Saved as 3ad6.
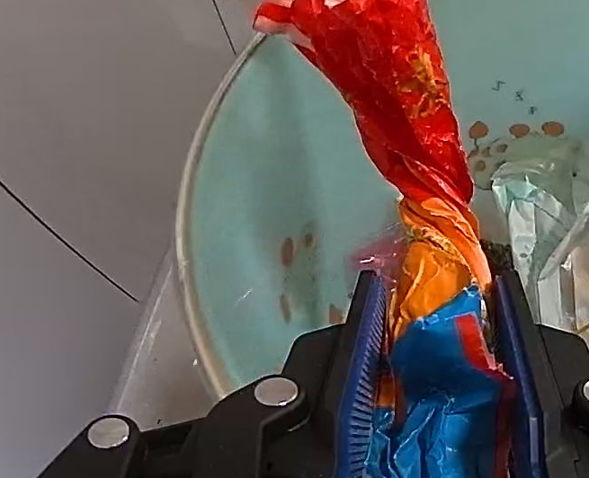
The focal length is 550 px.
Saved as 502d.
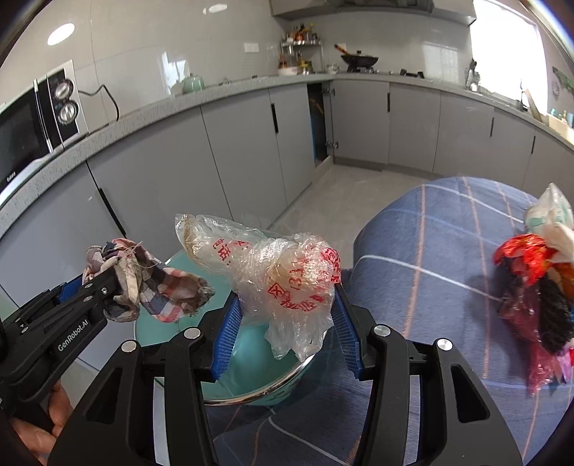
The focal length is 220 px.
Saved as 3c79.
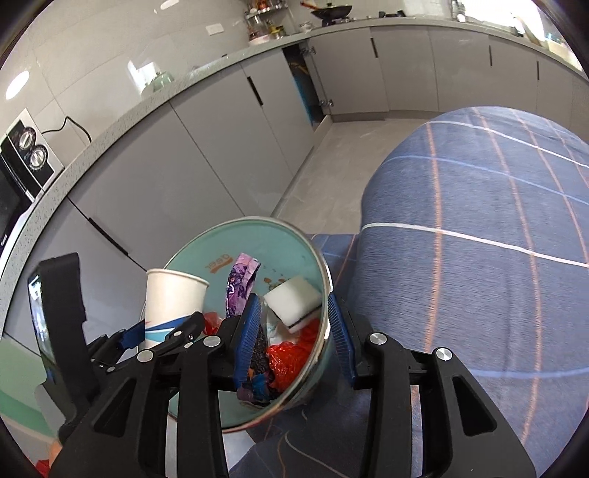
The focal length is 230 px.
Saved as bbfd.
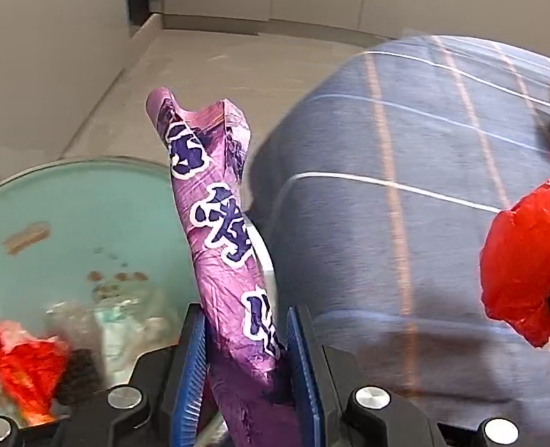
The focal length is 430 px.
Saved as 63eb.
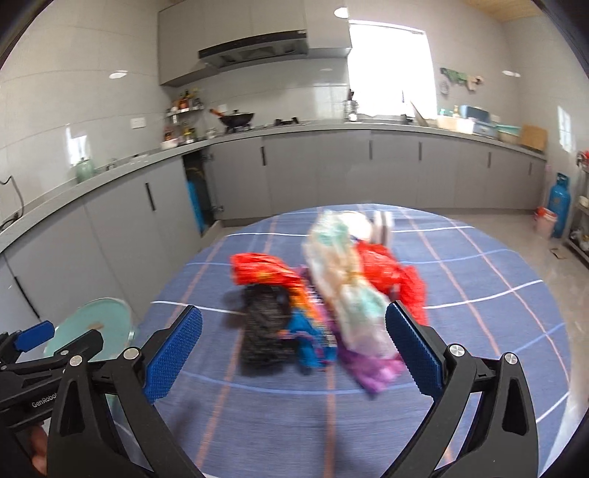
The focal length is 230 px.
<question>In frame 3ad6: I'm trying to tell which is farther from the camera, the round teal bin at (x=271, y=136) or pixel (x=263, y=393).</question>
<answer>the round teal bin at (x=271, y=136)</answer>
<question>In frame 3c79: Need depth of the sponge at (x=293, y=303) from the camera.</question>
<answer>0.248 m</answer>
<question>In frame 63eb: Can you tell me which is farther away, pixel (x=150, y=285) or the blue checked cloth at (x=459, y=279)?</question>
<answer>pixel (x=150, y=285)</answer>
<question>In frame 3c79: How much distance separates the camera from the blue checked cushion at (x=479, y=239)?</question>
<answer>0.123 m</answer>
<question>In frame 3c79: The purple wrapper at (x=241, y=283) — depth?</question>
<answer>0.252 m</answer>
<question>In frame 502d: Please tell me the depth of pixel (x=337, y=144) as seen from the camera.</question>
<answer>1.673 m</answer>
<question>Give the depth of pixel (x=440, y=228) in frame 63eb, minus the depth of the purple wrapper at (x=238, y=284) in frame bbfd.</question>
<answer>0.248 m</answer>
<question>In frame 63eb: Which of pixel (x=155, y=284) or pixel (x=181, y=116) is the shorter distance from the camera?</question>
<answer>pixel (x=155, y=284)</answer>
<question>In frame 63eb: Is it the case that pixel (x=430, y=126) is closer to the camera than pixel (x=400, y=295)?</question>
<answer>no</answer>
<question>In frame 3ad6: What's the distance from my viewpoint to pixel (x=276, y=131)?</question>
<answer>0.197 m</answer>
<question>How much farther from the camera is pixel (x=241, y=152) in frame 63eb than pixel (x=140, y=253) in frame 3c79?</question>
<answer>1.103 m</answer>
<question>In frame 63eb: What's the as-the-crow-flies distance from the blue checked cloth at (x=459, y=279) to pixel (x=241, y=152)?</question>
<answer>1.684 m</answer>
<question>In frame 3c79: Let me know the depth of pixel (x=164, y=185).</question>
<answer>0.567 m</answer>
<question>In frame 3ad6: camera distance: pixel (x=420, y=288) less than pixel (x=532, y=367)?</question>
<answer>no</answer>
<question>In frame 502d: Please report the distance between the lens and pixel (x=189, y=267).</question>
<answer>0.285 m</answer>
